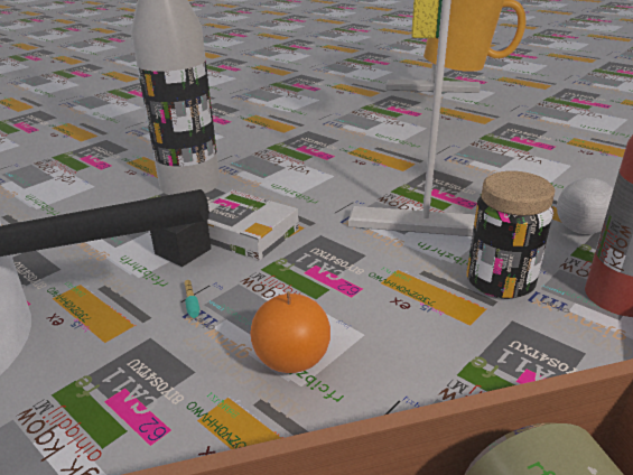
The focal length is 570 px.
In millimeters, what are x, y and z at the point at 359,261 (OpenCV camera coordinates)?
(42, 24, 560)

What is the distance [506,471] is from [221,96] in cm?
86.2

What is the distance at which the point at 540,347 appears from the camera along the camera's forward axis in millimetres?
452

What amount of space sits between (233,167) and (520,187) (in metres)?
0.400

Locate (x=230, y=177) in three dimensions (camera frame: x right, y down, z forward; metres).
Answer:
(-0.110, -0.077, 0.729)

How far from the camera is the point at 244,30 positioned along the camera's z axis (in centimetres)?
147.0

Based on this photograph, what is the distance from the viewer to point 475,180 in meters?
0.706

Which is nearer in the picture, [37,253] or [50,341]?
[50,341]

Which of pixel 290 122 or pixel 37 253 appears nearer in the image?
pixel 37 253

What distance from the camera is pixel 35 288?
0.531 m

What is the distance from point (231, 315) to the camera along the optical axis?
49.3cm

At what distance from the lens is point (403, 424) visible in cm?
29.7

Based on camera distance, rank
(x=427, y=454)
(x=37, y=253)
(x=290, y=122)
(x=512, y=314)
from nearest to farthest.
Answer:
(x=427, y=454)
(x=512, y=314)
(x=37, y=253)
(x=290, y=122)

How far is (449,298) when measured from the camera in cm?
50.8

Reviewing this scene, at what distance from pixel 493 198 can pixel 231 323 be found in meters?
0.240

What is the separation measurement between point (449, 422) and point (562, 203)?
1.161 feet

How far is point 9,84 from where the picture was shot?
1.110 metres
